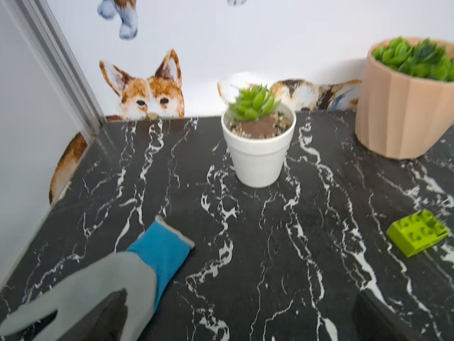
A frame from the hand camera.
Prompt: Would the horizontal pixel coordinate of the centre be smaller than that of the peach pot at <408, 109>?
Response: Yes.

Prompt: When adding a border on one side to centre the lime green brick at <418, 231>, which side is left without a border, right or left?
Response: Left.

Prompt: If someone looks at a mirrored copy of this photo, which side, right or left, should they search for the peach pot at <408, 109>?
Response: Left.

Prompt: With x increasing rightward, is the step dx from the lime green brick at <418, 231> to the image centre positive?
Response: No.

